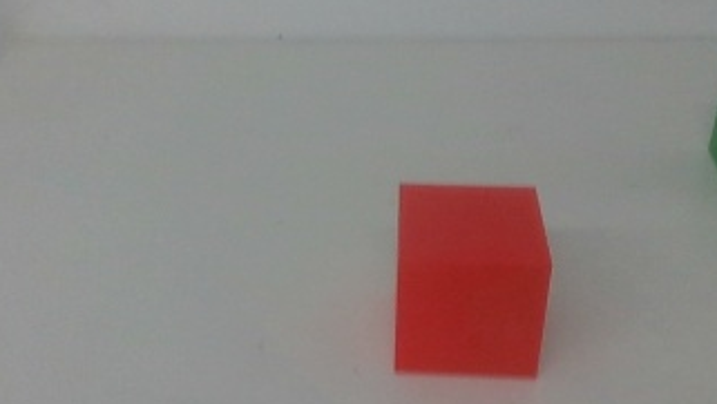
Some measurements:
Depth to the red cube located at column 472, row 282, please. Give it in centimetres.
34.6
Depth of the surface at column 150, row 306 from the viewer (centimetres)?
40.2
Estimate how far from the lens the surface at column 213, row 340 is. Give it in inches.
15.1
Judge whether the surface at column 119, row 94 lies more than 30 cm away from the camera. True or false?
True.
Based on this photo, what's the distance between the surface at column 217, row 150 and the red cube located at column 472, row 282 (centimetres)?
21.6
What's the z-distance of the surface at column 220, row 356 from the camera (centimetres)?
37.6
